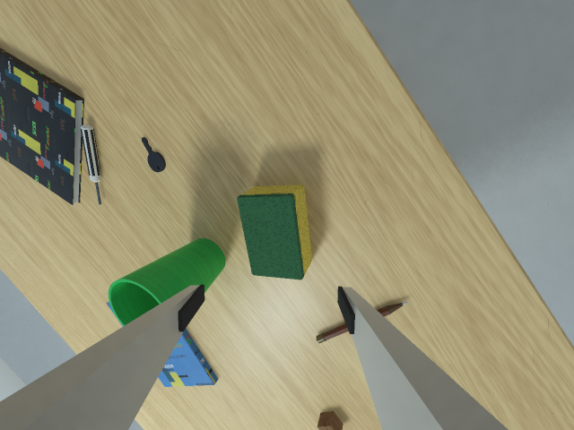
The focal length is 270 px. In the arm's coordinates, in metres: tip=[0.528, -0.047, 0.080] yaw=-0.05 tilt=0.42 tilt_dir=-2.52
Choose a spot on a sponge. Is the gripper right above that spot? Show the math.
Sponge: at (276, 230)
Going straight down, the gripper lands at: (325, 208)
Error right in the image ≈ -0.038 m
Error up in the image ≈ -0.014 m
Image right, in the arm's axes = (cos(yaw), sin(yaw)) = (cos(-0.05), sin(-0.05)) = (0.999, -0.050)
Image up, in the arm's axes = (-sin(yaw), cos(yaw)) = (0.050, 0.999)
Move = error right × image right + error up × image up = -0.038 × (0.999, -0.050) + (-0.014) × (0.050, 0.999) = (-0.039, -0.012) m
New position = tip + move = (0.528, -0.047) + (-0.039, -0.012) = (0.489, -0.059) m
Distance to move = √((-0.039)² + (-0.012)²) = 0.041 m
Lined up (within 0.02 m)? 0.041 ≥ 0.02, so no
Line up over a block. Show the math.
Block: at (329, 421)
Going straight down, the gripper lands at: (325, 208)
Error right in the image ≈ 0.031 m
Error up in the image ≈ -0.311 m
Image right, in the arm's axes = (cos(yaw), sin(yaw)) = (cos(-0.05), sin(-0.05)) = (0.999, -0.050)
Image up, in the arm's axes = (-sin(yaw), cos(yaw)) = (0.050, 0.999)
Move = error right × image right + error up × image up = 0.031 × (0.999, -0.050) + (-0.311) × (0.050, 0.999) = (0.015, -0.312) m
New position = tip + move = (0.528, -0.047) + (0.015, -0.312) = (0.543, -0.359) m
Distance to move = √(0.015² + (-0.312)²) = 0.312 m
Lined up to begin with (within 0.02 m)? 0.312 ≥ 0.02, so no
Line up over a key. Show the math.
Key: at (154, 158)
Going straight down, the gripper lands at: (325, 208)
Error right in the image ≈ -0.213 m
Error up in the image ≈ 0.037 m
Image right, in the arm's axes = (cos(yaw), sin(yaw)) = (cos(-0.05), sin(-0.05)) = (0.999, -0.050)
Image up, in the arm's axes = (-sin(yaw), cos(yaw)) = (0.050, 0.999)
Move = error right × image right + error up × image up = -0.213 × (0.999, -0.050) + 0.037 × (0.050, 0.999) = (-0.211, 0.048) m
New position = tip + move = (0.528, -0.047) + (-0.211, 0.048) = (0.317, 0.001) m
Distance to move = √((-0.211)² + 0.048²) = 0.216 m
Lined up to begin with (within 0.02 m)? 0.216 ≥ 0.02, so no
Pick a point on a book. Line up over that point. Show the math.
Book: at (40, 127)
Going straight down, the gripper lands at: (325, 208)
Error right in the image ≈ -0.396 m
Error up in the image ≈ 0.066 m
Image right, in the arm's axes = (cos(yaw), sin(yaw)) = (cos(-0.05), sin(-0.05)) = (0.999, -0.050)
Image up, in the arm's axes = (-sin(yaw), cos(yaw)) = (0.050, 0.999)
Move = error right × image right + error up × image up = -0.396 × (0.999, -0.050) + 0.066 × (0.050, 0.999) = (-0.392, 0.086) m
New position = tip + move = (0.528, -0.047) + (-0.392, 0.086) = (0.136, 0.039) m
Distance to move = √((-0.392)² + 0.086²) = 0.401 m
Lined up to begin with (within 0.02 m)? 0.401 ≥ 0.02, so no
